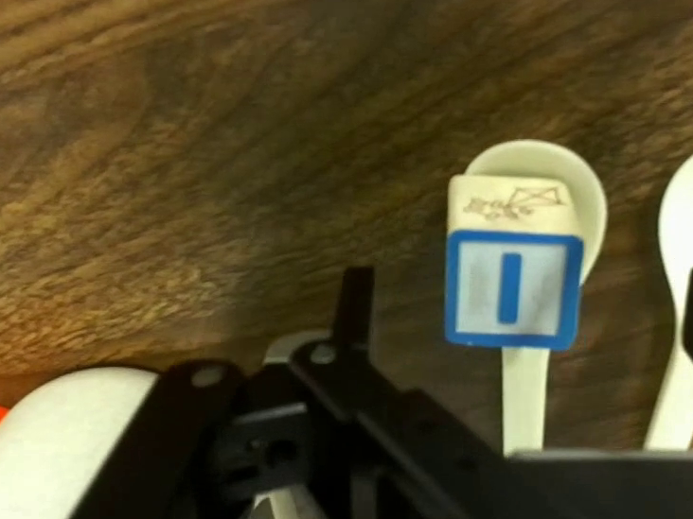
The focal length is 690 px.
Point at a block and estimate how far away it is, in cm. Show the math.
Pixel: (513, 254)
Edges: (510, 346), (518, 178)
Size in pixels = √((518 - 510)² + (346 - 178)²) = 168 px
Real size ≈ 3.8 cm
Distance = focal length · real size / size in pixels = 690 · 3.8 / 168 = 15.6 cm
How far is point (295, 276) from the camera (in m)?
0.19
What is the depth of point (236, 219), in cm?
18.8
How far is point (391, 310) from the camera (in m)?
0.20
